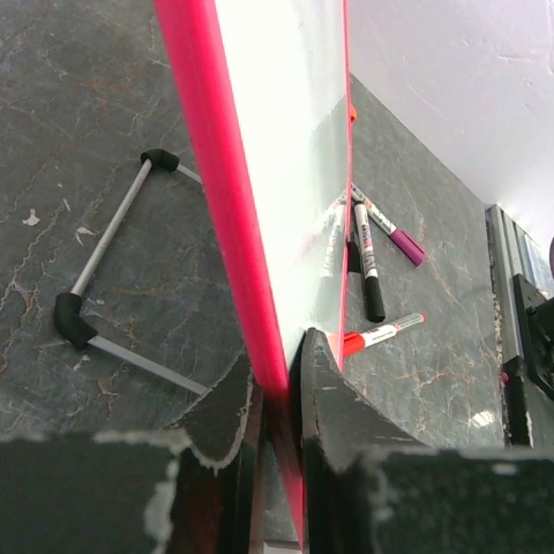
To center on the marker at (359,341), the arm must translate right.
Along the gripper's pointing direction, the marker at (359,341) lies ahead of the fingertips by 4 inches.
